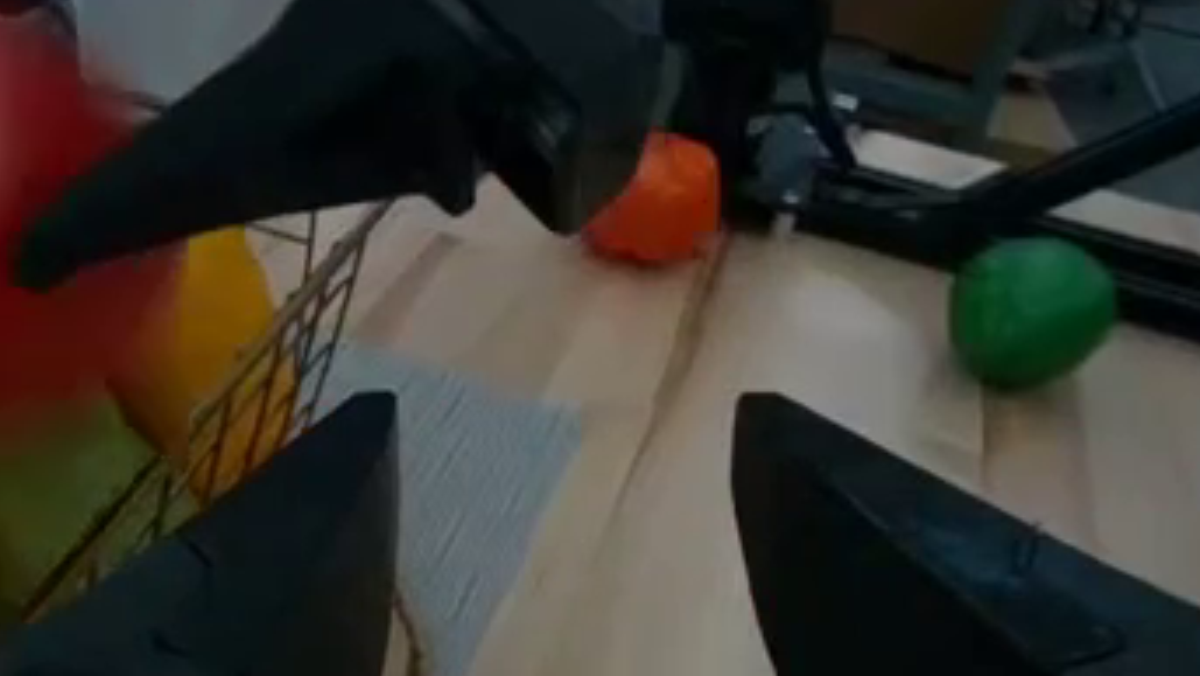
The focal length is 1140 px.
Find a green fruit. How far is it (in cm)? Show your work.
Location: (1033, 292)
Edge pixels: (1032, 239), (1032, 387)
Size in pixels = 387 - 239 = 148 px
Physical size: about 7.0 cm
Distance from the camera = focal length * physical size / size in pixels = 1140 * 7.0 / 148 = 53.9 cm
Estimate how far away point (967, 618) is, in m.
0.07
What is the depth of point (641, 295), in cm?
58.1
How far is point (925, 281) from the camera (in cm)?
62.9
